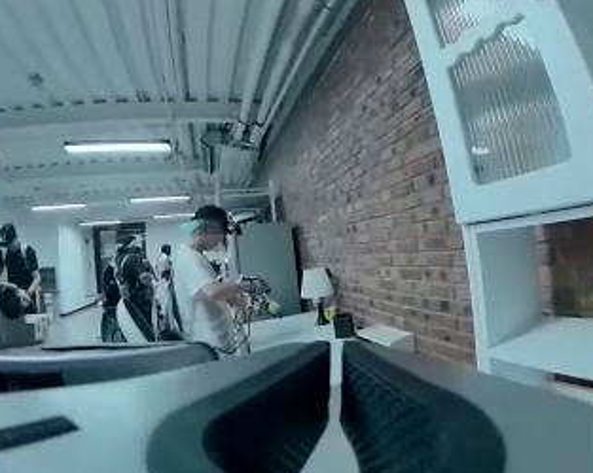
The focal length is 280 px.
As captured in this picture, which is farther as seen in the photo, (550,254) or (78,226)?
(78,226)

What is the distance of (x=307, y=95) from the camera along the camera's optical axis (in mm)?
2070

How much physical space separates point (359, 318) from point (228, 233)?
2.975 ft

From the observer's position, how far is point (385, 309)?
1.358m

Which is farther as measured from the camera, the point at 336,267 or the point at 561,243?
the point at 336,267

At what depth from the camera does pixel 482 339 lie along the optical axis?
1.549 ft

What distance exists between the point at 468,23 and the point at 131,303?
1.693 metres

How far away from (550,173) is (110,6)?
8.132 feet

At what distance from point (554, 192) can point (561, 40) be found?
21.7cm

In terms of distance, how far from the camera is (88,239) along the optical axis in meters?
4.098

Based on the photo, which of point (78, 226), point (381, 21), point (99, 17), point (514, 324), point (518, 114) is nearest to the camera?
point (518, 114)

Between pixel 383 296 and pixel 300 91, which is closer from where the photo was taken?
pixel 383 296

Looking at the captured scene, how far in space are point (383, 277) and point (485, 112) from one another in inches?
40.90

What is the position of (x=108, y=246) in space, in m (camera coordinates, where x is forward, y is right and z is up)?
(4.116, -2.888, -0.214)

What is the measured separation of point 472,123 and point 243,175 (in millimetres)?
4028

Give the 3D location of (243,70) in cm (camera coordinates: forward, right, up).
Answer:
(242.5, -53.9, 154.2)

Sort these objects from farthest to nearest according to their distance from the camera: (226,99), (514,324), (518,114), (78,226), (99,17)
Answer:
(78,226) > (226,99) > (99,17) > (514,324) > (518,114)

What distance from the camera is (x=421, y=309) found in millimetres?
1096

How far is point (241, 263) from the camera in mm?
2344

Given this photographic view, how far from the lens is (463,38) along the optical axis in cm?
38.6

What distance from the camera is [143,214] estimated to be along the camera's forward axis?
4.349m

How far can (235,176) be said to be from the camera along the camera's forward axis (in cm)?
426.4

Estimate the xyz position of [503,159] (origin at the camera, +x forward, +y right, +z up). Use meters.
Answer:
(0.378, 0.334, 0.119)
